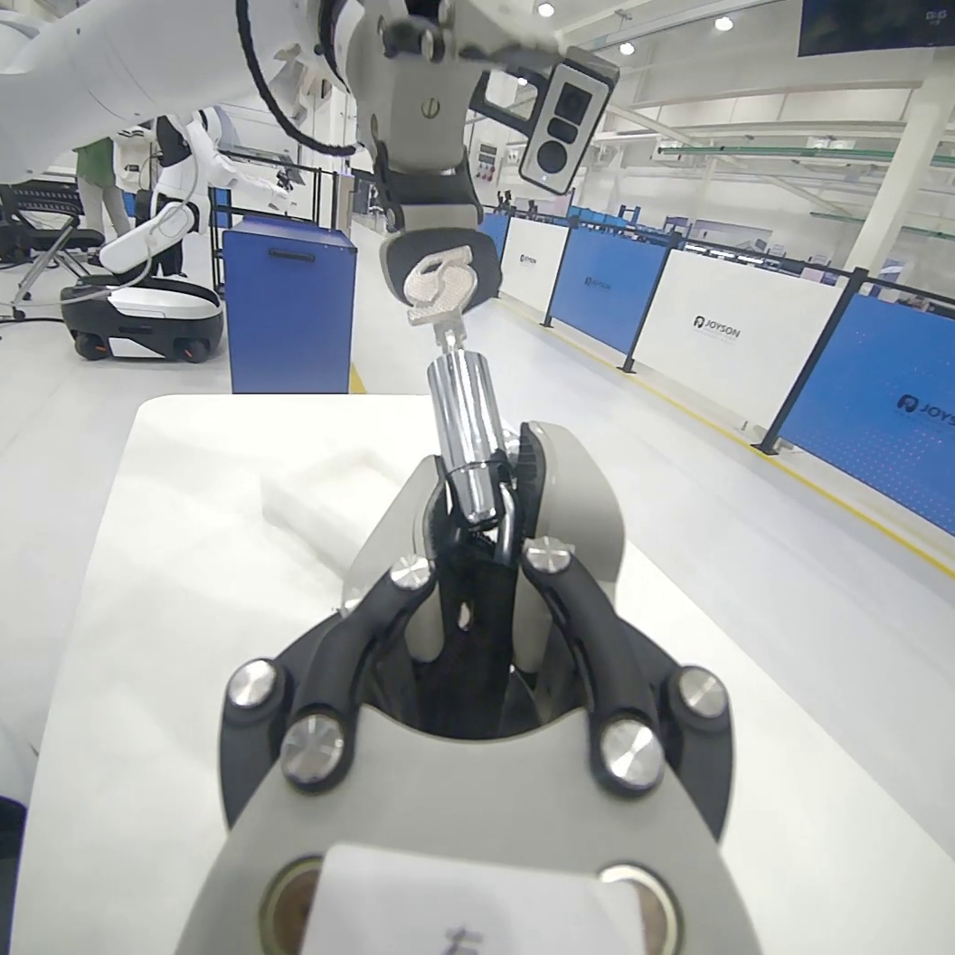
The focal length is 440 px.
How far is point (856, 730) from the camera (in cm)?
115.8
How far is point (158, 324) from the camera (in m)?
2.265
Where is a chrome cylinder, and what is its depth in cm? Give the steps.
Position in the image: (471, 436)
Opposite edges: (454, 348), (487, 525)
Size in the image = √((487 - 454)² + (525 - 348)²) = 180 px
True size ≈ 4.9 cm
Distance from the camera = focal length · true size / size in the image = 440 · 4.9 / 180 = 12.0 cm
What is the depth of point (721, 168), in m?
4.623
